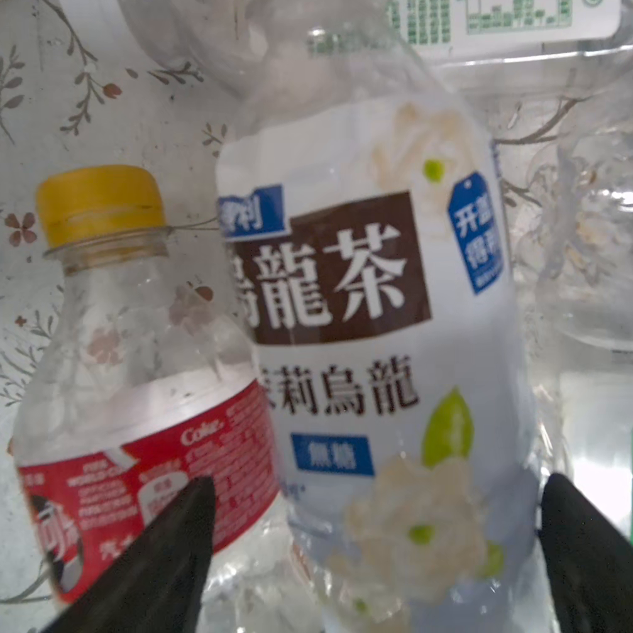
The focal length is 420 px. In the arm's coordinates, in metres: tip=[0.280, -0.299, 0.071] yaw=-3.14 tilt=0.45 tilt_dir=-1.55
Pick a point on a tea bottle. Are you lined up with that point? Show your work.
Tea bottle: pixel (359, 286)
Going straight down, the gripper lands at: (374, 496)
Offset right in the picture ≈ -0.002 m
Offset up in the picture ≈ 0.047 m
Picture right, in the arm's axes = (cos(yaw), sin(yaw)) = (cos(-3.14), sin(-3.14)) = (-1.000, -0.002)
Picture up, in the arm's axes = (-sin(yaw), cos(yaw)) = (0.002, -1.000)
Move = offset right · picture right + offset up · picture up = -0.002 · (-1.000, -0.002) + 0.047 · (0.002, -1.000) = (0.002, -0.047) m
Target = tip + move = (0.280, -0.299) + (0.002, -0.047) = (0.282, -0.346) m
Distance to move = √(0.002² + (-0.047)²) = 0.047 m
Lined up (within 0.02 m)? 0.047 ≥ 0.02, so no
